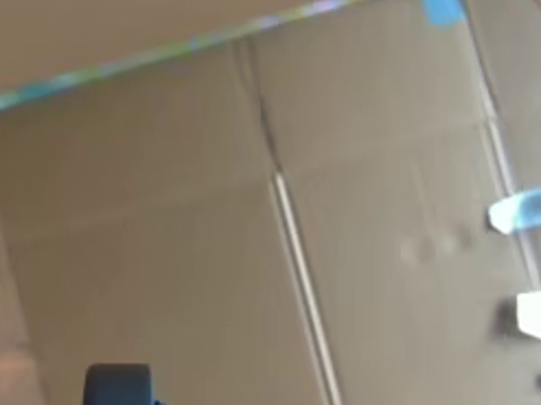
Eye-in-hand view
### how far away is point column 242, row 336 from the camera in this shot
Maybe 106.9 cm.

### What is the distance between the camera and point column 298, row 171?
Maybe 106.9 cm.

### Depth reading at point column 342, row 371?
Close to 106.9 cm.

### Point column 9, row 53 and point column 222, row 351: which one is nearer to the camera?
Point column 9, row 53 is closer to the camera.

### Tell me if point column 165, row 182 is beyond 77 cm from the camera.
yes

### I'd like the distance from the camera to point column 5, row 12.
70.8 cm or so.

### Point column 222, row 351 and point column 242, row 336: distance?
Roughly 3.8 cm.

